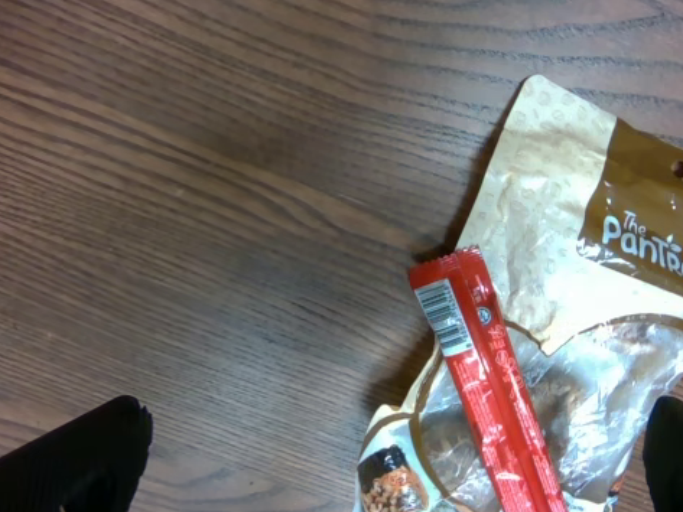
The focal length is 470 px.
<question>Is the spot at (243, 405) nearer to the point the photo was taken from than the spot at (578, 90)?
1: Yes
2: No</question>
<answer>2: No</answer>
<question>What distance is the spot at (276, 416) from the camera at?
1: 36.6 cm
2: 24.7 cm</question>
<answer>2: 24.7 cm</answer>
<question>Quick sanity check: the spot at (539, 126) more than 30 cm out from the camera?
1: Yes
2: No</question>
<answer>2: No</answer>
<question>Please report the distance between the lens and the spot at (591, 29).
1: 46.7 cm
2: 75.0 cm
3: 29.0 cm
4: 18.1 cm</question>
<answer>4: 18.1 cm</answer>
